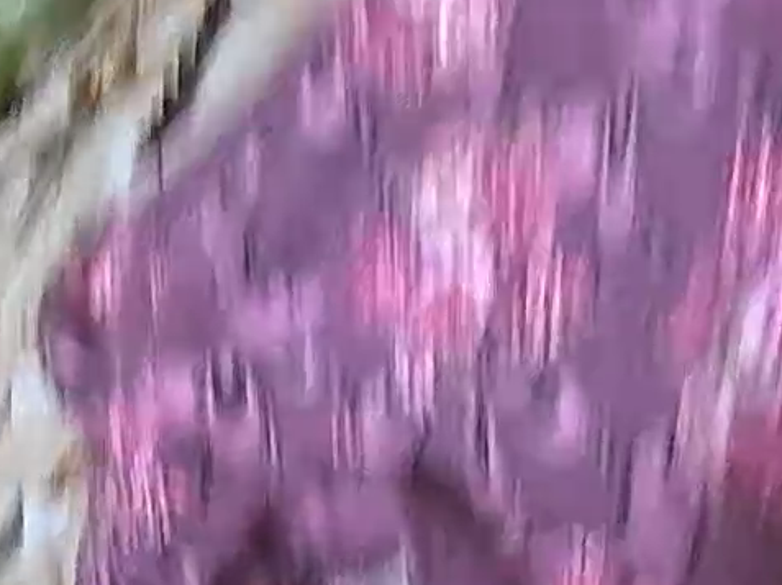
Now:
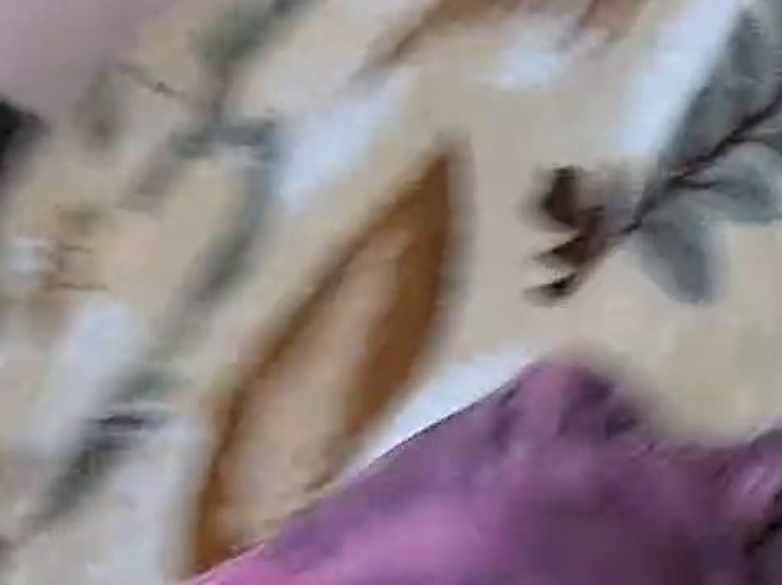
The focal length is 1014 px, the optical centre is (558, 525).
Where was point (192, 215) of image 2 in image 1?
out of view
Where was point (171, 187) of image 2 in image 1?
out of view
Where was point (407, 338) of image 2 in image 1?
out of view
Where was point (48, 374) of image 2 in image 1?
out of view
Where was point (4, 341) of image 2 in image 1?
out of view
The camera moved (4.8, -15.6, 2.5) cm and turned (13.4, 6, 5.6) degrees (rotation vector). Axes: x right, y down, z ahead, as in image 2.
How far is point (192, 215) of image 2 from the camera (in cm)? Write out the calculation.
Same point in image 1: out of view, so can't triangulate
Estimated depth ≈ 43.5 cm
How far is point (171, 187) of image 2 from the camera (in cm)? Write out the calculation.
Same point in image 1: out of view, so can't triangulate
Estimated depth ≈ 46.4 cm
